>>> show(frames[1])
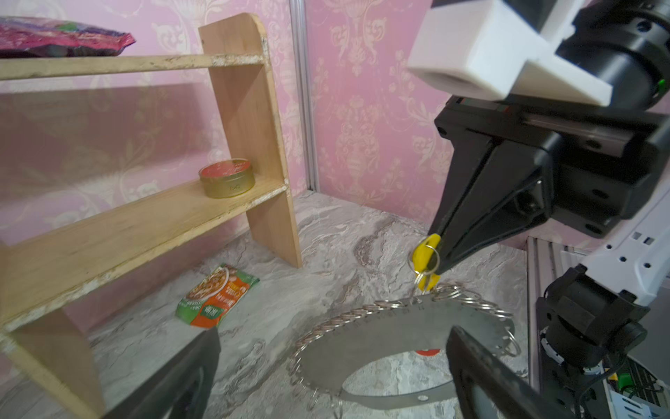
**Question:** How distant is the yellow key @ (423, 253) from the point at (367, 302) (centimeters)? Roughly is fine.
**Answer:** 38 cm

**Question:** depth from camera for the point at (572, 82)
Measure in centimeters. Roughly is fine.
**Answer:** 9 cm

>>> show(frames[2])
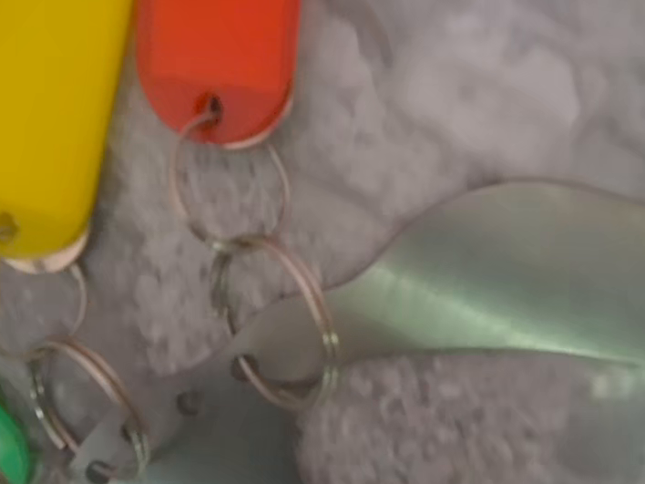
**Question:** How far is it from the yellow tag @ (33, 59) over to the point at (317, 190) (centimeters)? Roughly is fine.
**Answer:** 4 cm

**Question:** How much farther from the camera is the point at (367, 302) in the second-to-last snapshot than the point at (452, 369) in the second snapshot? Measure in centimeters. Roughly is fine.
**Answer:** 40 cm

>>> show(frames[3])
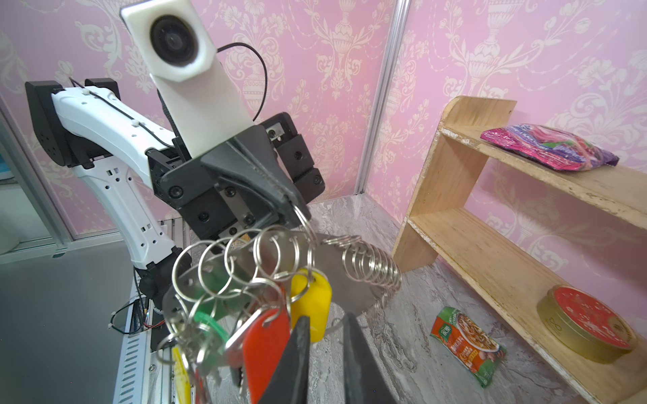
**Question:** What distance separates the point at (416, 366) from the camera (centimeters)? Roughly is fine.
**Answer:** 49 cm

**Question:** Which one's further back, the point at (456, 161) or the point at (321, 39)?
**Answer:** the point at (321, 39)

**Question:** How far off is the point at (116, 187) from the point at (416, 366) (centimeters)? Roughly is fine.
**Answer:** 66 cm

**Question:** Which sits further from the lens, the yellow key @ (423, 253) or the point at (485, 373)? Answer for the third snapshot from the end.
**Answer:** the yellow key @ (423, 253)

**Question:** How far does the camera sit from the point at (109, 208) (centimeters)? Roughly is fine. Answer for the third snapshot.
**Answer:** 38 cm

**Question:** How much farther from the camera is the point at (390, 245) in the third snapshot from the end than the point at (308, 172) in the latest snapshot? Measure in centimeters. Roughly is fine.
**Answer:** 44 cm

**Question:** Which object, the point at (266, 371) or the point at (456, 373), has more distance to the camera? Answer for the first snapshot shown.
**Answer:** the point at (266, 371)

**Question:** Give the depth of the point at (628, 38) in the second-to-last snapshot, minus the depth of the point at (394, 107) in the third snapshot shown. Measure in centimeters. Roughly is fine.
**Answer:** -79 cm

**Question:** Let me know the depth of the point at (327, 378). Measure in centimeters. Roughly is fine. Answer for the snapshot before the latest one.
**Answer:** 9 cm

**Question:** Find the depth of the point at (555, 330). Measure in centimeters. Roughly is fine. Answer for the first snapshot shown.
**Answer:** 36 cm

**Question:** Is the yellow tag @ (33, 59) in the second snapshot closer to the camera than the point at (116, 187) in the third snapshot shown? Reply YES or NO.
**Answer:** YES

